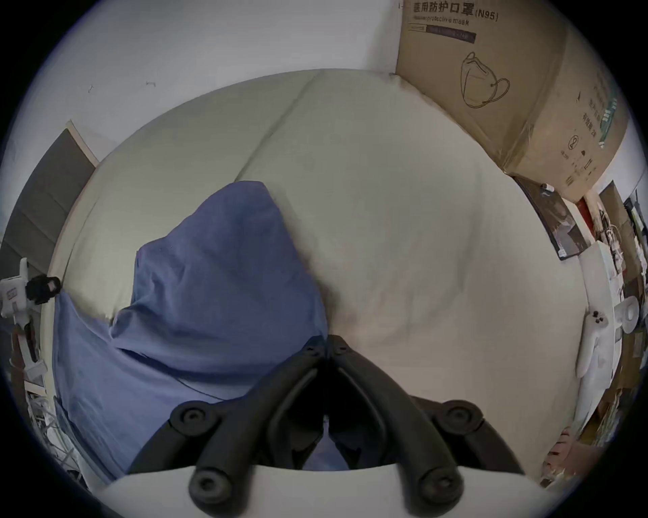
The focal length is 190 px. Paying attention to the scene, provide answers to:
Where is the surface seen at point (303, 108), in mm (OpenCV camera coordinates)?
(-33, -252, 254)

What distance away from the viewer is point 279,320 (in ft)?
0.511

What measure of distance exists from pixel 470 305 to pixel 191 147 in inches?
16.19

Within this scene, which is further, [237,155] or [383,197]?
[237,155]

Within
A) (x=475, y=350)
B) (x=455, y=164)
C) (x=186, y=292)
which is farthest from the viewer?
(x=455, y=164)

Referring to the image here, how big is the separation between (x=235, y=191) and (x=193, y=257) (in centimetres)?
7.7

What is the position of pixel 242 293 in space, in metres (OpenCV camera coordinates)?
(-0.073, 0.030, 0.161)

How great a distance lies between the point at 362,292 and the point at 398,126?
25.4 cm

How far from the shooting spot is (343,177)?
17.5 cm

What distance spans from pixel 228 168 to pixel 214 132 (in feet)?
0.454

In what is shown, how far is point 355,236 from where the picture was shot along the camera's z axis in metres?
0.147

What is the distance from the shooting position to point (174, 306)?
5.91 inches

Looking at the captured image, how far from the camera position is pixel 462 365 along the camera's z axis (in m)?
0.103

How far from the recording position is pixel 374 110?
250 mm

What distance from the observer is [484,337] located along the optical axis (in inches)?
4.31

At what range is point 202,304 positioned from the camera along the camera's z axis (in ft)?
0.506

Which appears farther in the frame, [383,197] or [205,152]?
[205,152]
